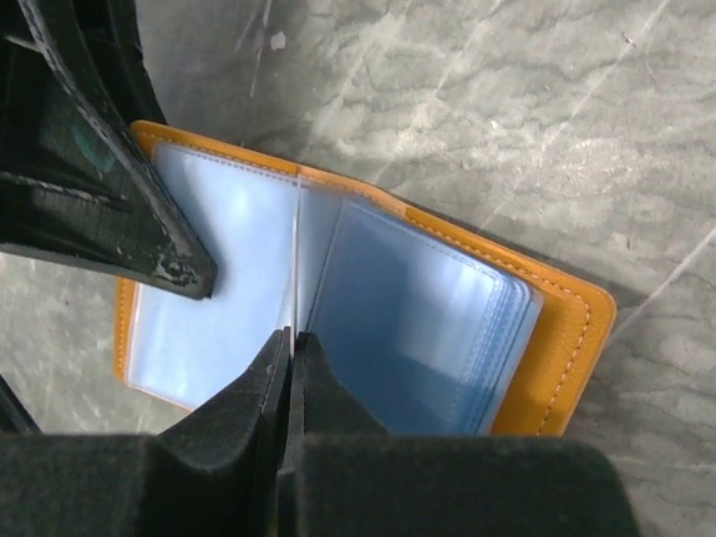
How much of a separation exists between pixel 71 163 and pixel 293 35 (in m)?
0.08

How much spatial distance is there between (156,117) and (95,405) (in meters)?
0.18

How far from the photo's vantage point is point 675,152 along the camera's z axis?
11.7cm

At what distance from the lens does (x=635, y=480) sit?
12.5 cm

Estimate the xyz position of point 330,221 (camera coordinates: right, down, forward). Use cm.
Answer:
(-0.8, -1.3, 15.0)

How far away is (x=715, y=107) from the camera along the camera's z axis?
0.370 feet

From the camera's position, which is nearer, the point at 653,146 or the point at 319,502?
the point at 319,502

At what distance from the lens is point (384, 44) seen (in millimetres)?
160

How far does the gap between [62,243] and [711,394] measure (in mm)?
181

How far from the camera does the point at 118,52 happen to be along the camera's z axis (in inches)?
6.74

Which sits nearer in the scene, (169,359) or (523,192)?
(523,192)

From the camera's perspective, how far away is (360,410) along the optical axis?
0.09m

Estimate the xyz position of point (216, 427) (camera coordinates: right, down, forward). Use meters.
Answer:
(-0.021, 0.024, 0.079)

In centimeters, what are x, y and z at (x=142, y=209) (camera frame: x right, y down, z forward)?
(-6.8, -1.9, 16.6)

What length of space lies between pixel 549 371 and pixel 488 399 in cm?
1.5

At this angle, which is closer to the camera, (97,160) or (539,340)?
(539,340)

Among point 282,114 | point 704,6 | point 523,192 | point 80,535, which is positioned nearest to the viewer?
point 80,535

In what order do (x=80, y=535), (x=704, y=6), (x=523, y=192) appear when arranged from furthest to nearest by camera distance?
(x=523, y=192), (x=704, y=6), (x=80, y=535)

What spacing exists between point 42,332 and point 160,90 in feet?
0.62

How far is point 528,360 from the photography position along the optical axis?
0.409 feet

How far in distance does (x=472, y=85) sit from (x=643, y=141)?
0.04m

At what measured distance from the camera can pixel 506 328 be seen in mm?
121

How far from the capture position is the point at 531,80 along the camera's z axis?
0.14 m
